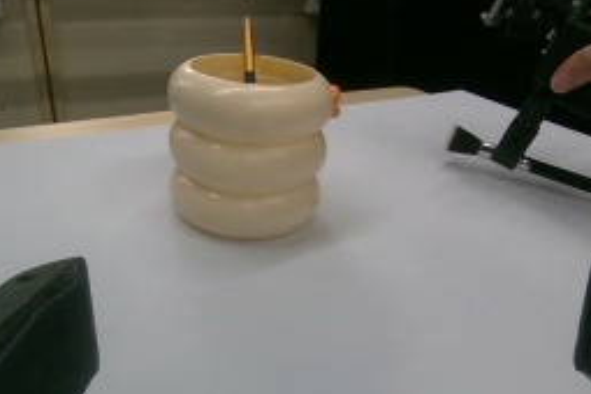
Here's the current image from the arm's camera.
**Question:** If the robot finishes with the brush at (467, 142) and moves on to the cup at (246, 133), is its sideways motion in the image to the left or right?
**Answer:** Left

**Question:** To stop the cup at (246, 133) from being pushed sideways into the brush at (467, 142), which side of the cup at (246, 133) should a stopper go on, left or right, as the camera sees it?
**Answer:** Right

